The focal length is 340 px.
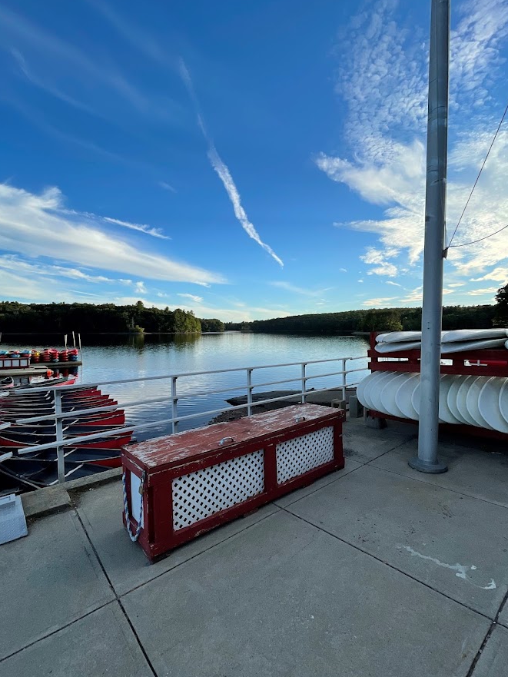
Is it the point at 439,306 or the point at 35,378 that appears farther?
the point at 35,378

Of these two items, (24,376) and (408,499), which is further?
(24,376)

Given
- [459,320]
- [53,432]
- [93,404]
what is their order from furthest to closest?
[459,320] > [93,404] > [53,432]

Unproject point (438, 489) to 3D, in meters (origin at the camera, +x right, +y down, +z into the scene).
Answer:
(1.84, 1.53, 3.42)

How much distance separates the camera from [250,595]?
6.74 feet

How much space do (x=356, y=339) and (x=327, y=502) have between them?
7618cm

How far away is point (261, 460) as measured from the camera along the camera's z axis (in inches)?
124

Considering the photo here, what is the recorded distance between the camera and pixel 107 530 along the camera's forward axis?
110 inches

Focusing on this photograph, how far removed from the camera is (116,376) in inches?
1131

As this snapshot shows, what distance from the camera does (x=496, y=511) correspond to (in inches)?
118

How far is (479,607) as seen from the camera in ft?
6.37

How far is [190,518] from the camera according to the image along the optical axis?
103 inches

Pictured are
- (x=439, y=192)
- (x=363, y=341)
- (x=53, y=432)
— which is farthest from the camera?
(x=363, y=341)

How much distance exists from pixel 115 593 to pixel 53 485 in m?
1.90

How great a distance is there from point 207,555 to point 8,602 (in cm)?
122

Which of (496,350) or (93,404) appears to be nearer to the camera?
(496,350)

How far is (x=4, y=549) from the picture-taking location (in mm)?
2558

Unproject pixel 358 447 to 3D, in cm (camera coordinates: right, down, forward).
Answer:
(143, 152, 470)

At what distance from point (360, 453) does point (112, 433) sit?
305 cm

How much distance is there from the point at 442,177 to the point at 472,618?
3868mm

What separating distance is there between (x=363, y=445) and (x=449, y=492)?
1488 millimetres

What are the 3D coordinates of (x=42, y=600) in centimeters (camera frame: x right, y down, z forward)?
(-129, 160, 204)

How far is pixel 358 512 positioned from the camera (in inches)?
118
